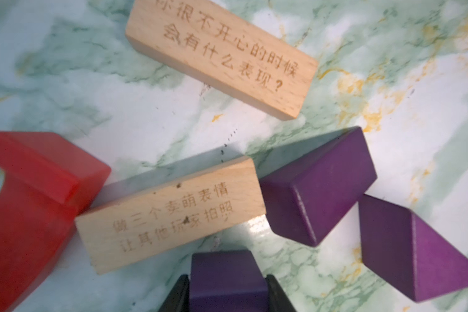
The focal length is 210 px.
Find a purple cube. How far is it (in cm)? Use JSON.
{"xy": [228, 283], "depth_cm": 8.1}
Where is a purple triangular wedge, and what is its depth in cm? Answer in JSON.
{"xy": [408, 255], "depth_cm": 9.4}
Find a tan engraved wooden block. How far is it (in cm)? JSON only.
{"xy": [137, 226], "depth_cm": 8.7}
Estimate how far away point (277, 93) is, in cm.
8.9
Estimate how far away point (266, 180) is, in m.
0.099
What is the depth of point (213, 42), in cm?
8.3
